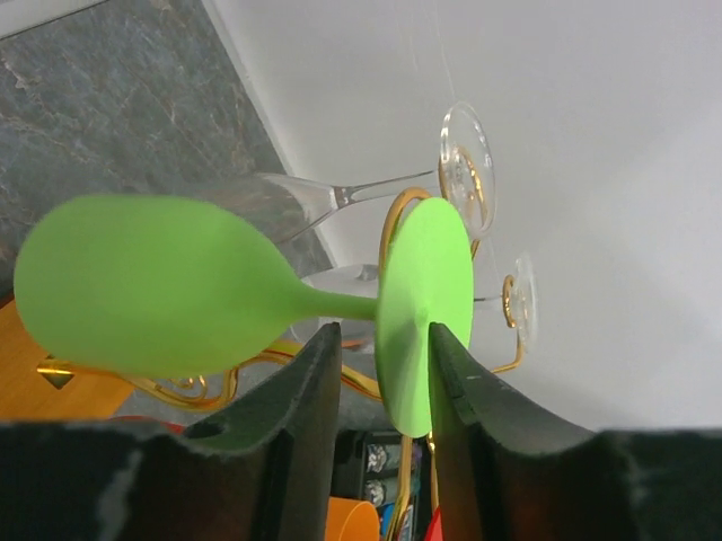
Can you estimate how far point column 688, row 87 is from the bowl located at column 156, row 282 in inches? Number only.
20.6

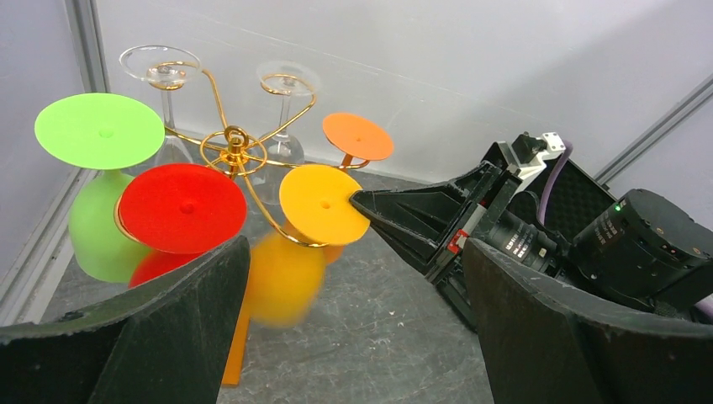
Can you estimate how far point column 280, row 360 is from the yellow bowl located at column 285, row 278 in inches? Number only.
10.7

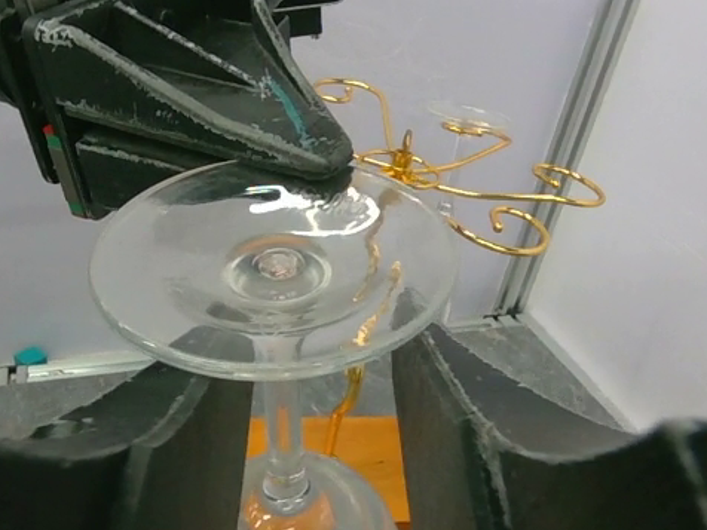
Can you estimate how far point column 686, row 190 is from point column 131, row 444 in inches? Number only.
28.5

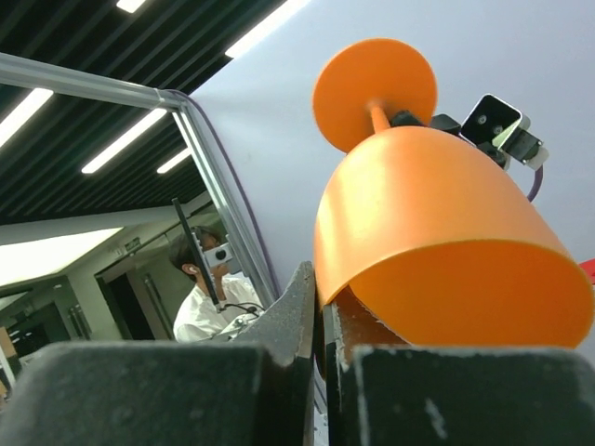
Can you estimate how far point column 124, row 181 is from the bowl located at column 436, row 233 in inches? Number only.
186.0

